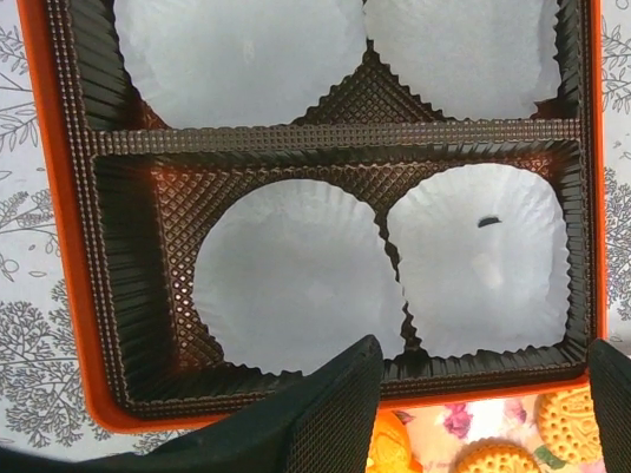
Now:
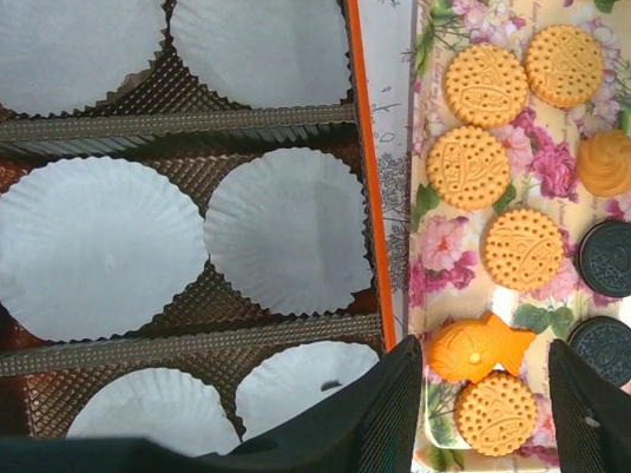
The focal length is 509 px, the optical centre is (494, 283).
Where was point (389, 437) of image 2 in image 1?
on the gripper
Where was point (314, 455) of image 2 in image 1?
on the gripper
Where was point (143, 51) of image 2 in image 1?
out of view
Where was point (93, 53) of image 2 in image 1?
out of view
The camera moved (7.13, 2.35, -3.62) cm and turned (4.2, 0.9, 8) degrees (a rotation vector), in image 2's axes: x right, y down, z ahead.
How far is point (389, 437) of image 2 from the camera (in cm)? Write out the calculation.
Same point in image 1: it moves with the camera, so can't triangulate
Depth: about 9.8 cm
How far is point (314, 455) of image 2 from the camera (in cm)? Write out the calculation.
Same point in image 1: it moves with the camera, so can't triangulate
Depth: about 6.7 cm
